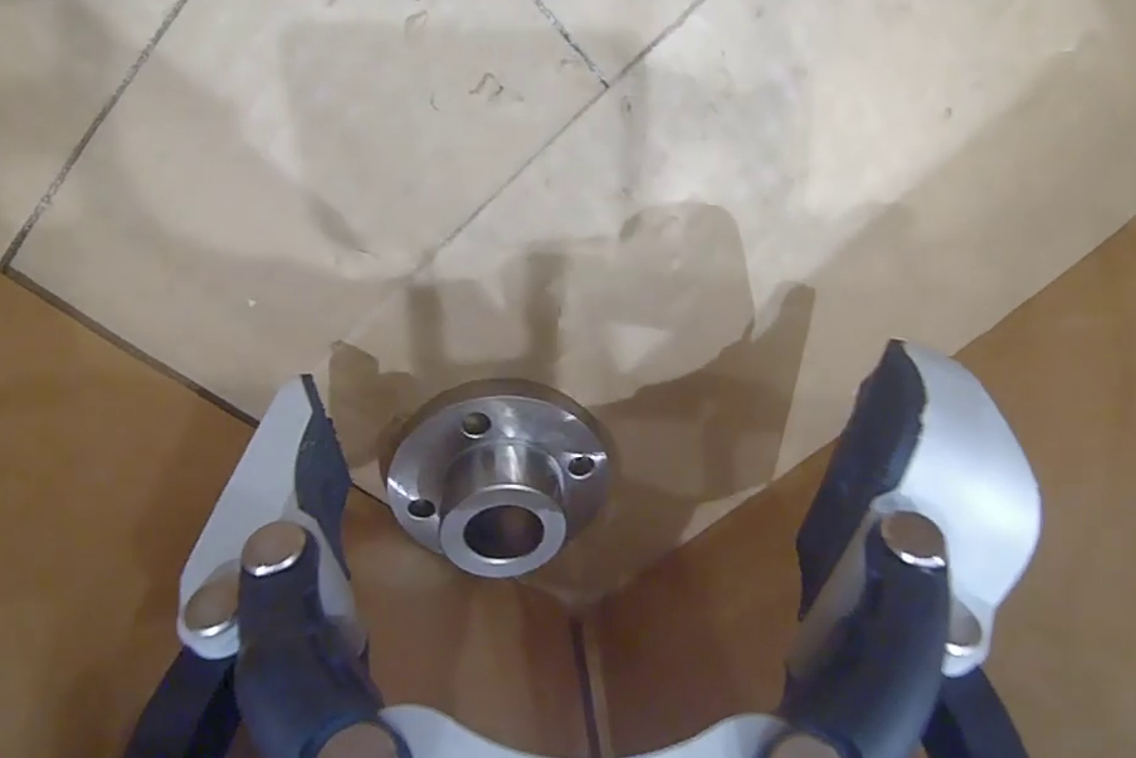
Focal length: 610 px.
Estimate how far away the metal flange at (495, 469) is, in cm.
17.2
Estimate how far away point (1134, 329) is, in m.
0.147
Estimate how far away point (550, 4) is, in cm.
12.1
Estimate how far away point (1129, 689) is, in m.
0.114
